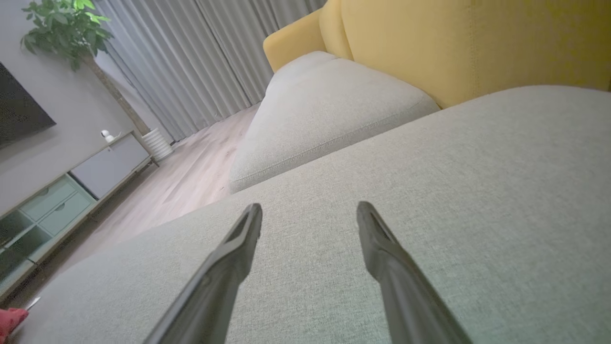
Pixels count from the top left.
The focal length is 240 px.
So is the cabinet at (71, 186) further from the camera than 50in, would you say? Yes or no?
Yes.
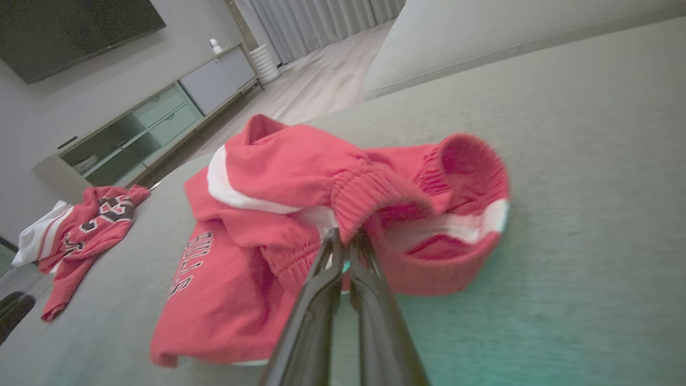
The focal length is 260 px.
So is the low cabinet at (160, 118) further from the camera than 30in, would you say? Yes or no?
Yes.
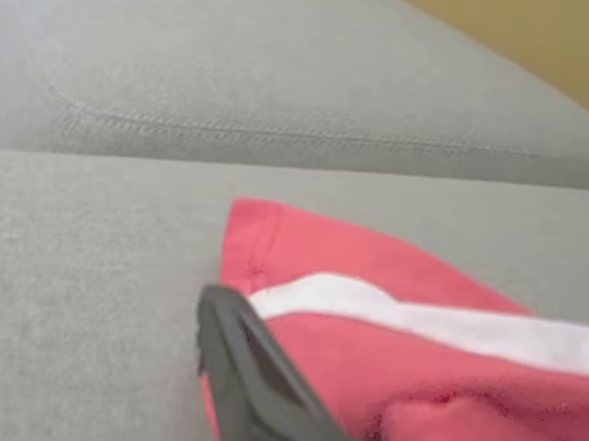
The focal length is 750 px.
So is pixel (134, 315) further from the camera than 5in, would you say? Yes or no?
Yes.
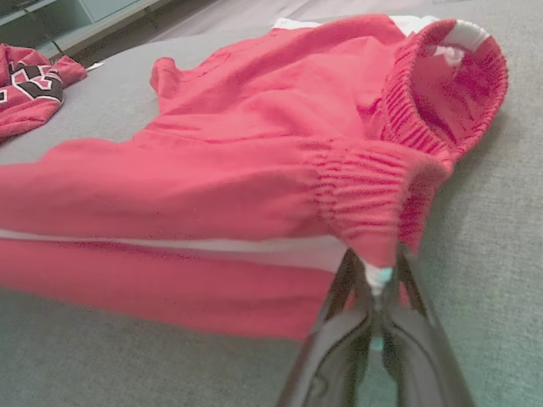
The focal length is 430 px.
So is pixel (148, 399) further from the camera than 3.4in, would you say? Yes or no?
Yes.
